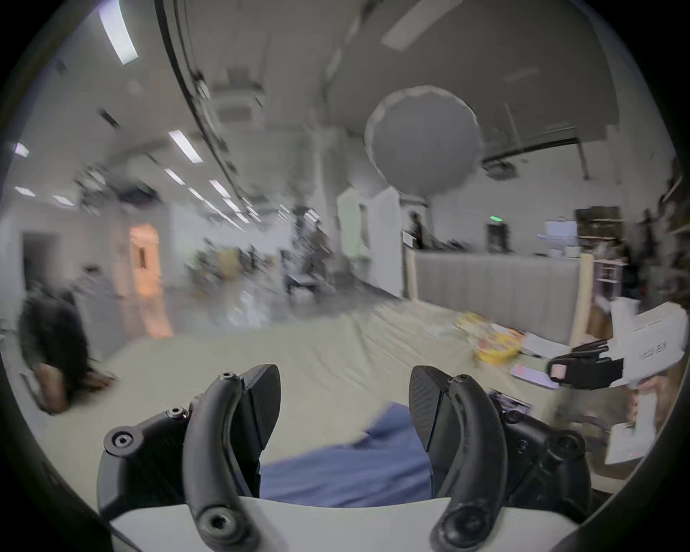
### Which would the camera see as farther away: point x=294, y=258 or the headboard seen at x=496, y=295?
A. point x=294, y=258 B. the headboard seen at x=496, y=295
A

